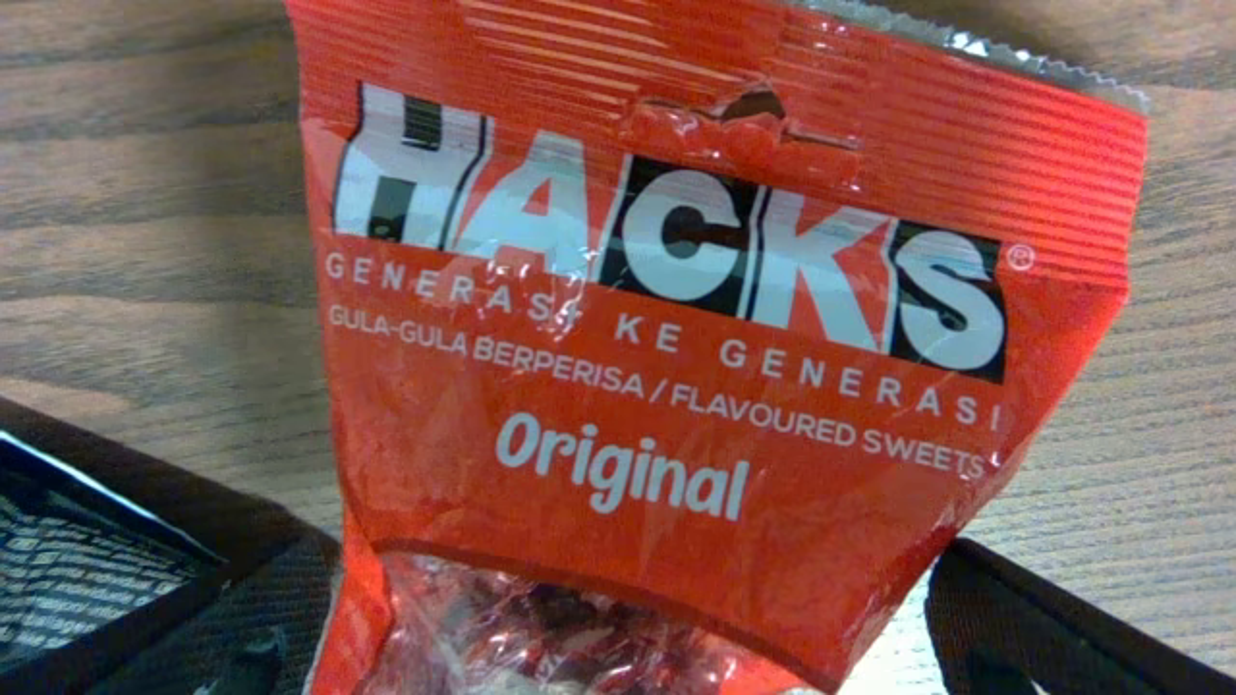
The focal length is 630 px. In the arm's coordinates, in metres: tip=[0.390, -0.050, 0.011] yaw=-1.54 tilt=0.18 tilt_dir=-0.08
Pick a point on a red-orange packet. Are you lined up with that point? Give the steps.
Red-orange packet: at (709, 165)
Spot straight below the gripper: (615, 500)
Gap right in the image: about 0.012 m
Gap up in the image: about 0.059 m
Image right, in the arm's axes = (cos(yaw), sin(yaw)) = (cos(-1.54), sin(-1.54)) = (0.031, -1.000)
Image up, in the arm's axes = (-sin(yaw), cos(yaw)) = (1.000, 0.031)
Move = gap right * image right + gap up * image up = 0.012 * (0.031, -1.000) + 0.059 * (1.000, 0.031) = (0.059, -0.010) m
Goal = tip + move = (0.390, -0.050) + (0.059, -0.010) = (0.449, -0.060) m
Distance to move = sqrt(0.059^2 + (-0.010)^2) = 0.060 m
Lined up (within 0.02 m)? 0.060 >= 0.02, so no
